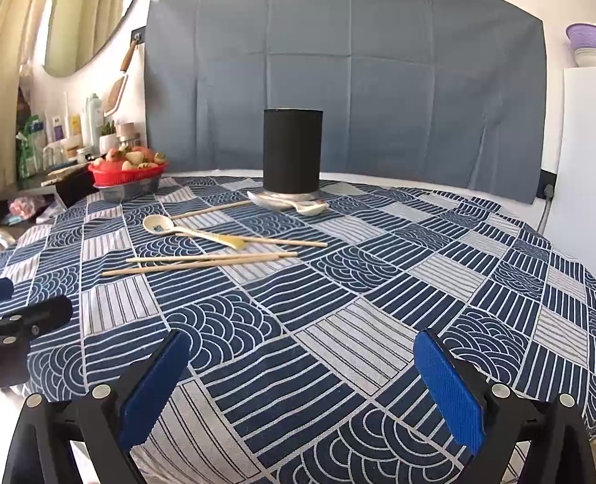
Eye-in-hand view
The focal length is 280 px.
**Question:** How much more depth does the point at 276,105 have than the point at 455,311?
A. 16.3 inches B. 26.1 inches C. 41.8 inches D. 10.2 inches
**Answer:** A. 16.3 inches

